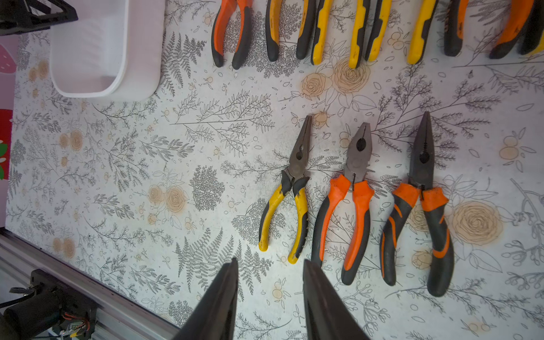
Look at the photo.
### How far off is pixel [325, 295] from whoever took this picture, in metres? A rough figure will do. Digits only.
0.07

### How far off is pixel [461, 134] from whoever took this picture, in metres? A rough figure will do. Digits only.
0.19

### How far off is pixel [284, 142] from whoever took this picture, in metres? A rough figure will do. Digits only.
0.24

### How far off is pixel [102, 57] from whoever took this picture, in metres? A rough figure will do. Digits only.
0.33

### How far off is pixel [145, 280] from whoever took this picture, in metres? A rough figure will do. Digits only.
0.32

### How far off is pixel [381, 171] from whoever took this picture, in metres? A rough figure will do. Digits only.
0.21

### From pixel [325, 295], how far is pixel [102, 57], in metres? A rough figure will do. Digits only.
0.46

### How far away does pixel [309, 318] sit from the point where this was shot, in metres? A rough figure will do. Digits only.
0.08

